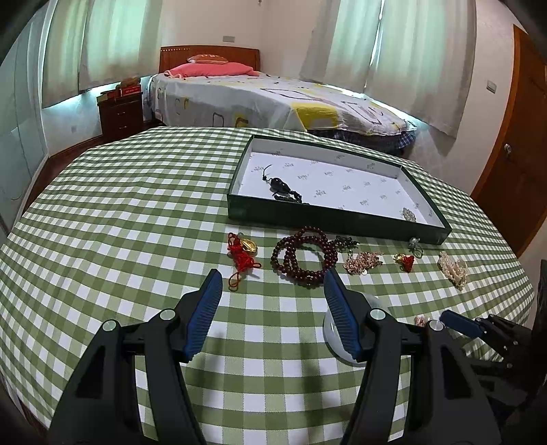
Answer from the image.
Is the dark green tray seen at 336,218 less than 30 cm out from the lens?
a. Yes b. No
a
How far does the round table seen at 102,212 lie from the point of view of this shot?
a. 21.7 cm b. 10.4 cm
a
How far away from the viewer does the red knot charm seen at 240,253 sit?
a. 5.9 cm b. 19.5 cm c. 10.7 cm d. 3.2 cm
b
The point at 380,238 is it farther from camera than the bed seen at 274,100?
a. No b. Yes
a
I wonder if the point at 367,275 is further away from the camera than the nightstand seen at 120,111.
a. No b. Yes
a
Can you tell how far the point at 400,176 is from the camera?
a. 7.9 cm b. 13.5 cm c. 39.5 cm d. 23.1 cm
c
